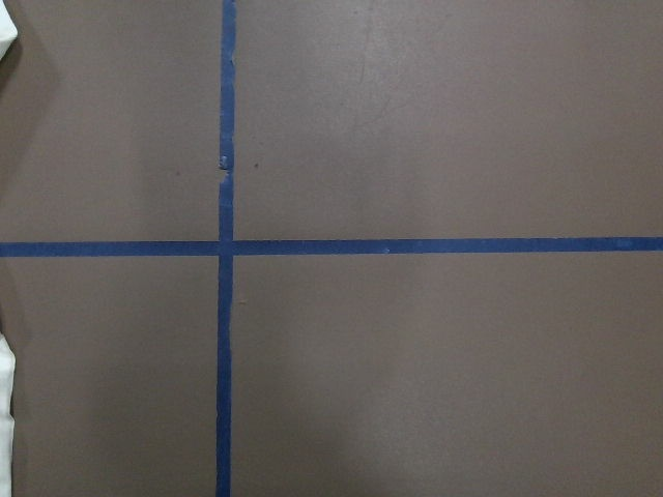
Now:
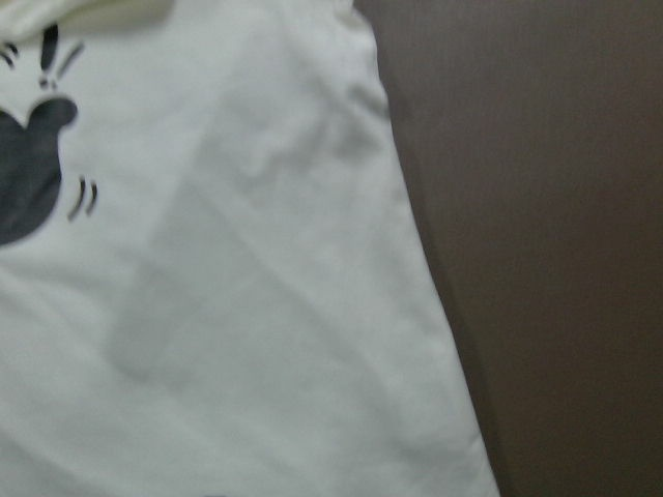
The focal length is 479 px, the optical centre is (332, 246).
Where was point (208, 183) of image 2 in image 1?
out of view
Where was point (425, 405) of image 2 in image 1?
out of view
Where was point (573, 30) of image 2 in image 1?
[143, 386]
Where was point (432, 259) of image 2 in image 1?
out of view
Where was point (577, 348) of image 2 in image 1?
out of view
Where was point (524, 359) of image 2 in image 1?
out of view
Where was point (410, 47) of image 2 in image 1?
[39, 372]
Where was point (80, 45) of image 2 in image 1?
out of view
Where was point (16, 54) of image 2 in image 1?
out of view
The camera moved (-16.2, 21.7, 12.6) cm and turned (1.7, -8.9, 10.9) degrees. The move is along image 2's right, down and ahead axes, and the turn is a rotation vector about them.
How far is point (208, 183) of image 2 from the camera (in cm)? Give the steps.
Same point in image 1: out of view, so can't triangulate
Depth by eye ≈ 22.5 cm
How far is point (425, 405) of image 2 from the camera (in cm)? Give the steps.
Same point in image 1: out of view, so can't triangulate
Depth by eye ≈ 20.4 cm
